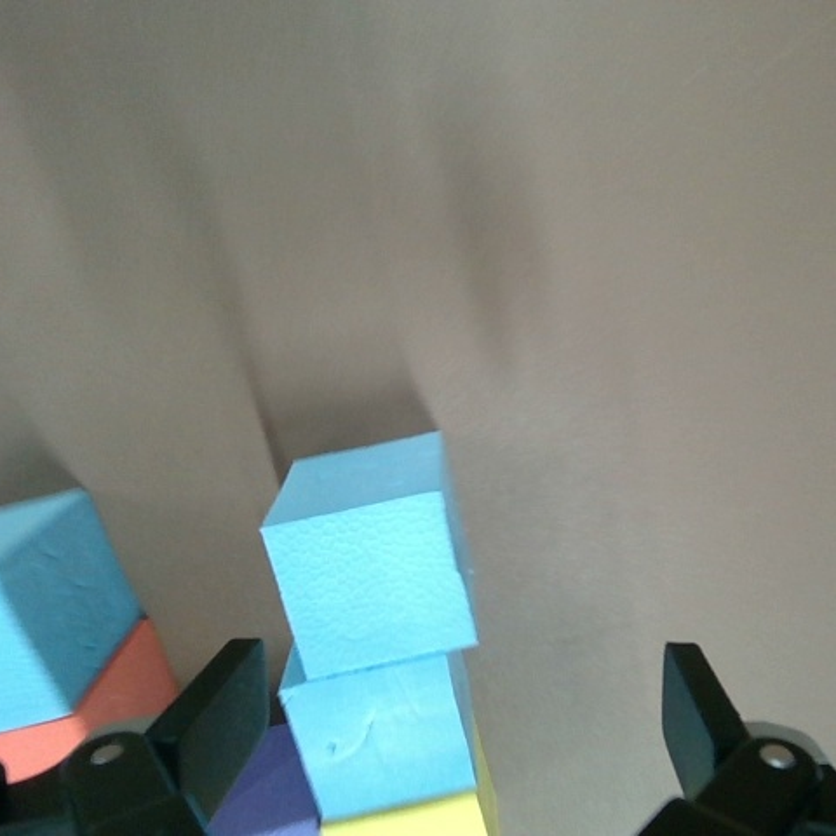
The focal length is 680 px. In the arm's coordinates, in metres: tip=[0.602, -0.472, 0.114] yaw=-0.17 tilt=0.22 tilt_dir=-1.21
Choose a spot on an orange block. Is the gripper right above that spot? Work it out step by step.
Orange block: pixel (136, 687)
Going straight down, the gripper lands at: (456, 581)
Offset right in the picture ~ -0.125 m
Offset up in the picture ~ -0.063 m
Picture right, in the arm's axes = (cos(yaw), sin(yaw)) = (cos(-0.17), sin(-0.17)) = (0.986, -0.169)
Picture up, in the arm's axes = (-sin(yaw), cos(yaw)) = (0.169, 0.986)
Move = offset right * picture right + offset up * picture up = -0.125 * (0.986, -0.169) + (-0.063) * (0.169, 0.986) = (-0.134, -0.041) m
Target = tip + move = (0.602, -0.472) + (-0.134, -0.041) = (0.468, -0.513) m
Distance to move = sqrt((-0.134)**2 + (-0.041)**2) = 0.140 m
Lined up (within 0.02 m)? 0.140 >= 0.02, so no
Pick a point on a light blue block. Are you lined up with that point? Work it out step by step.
Light blue block: pixel (384, 741)
Going straight down, the gripper lands at: (456, 581)
Offset right in the picture ~ -0.027 m
Offset up in the picture ~ -0.065 m
Picture right, in the arm's axes = (cos(yaw), sin(yaw)) = (cos(-0.17), sin(-0.17)) = (0.986, -0.169)
Picture up, in the arm's axes = (-sin(yaw), cos(yaw)) = (0.169, 0.986)
Move = offset right * picture right + offset up * picture up = -0.027 * (0.986, -0.169) + (-0.065) * (0.169, 0.986) = (-0.038, -0.060) m
Target = tip + move = (0.602, -0.472) + (-0.038, -0.060) = (0.564, -0.532) m
Distance to move = sqrt((-0.038)**2 + (-0.060)**2) = 0.071 m
Lined up (within 0.02 m)? 0.071 >= 0.02, so no
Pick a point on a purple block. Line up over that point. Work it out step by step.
Purple block: pixel (270, 802)
Going straight down, the gripper lands at: (456, 581)
Offset right in the picture ~ -0.075 m
Offset up in the picture ~ -0.105 m
Picture right, in the arm's axes = (cos(yaw), sin(yaw)) = (cos(-0.17), sin(-0.17)) = (0.986, -0.169)
Picture up, in the arm's axes = (-sin(yaw), cos(yaw)) = (0.169, 0.986)
Move = offset right * picture right + offset up * picture up = -0.075 * (0.986, -0.169) + (-0.105) * (0.169, 0.986) = (-0.092, -0.091) m
Target = tip + move = (0.602, -0.472) + (-0.092, -0.091) = (0.510, -0.563) m
Distance to move = sqrt((-0.092)**2 + (-0.091)**2) = 0.129 m
Lined up to begin with (within 0.02 m)? 0.129 >= 0.02, so no
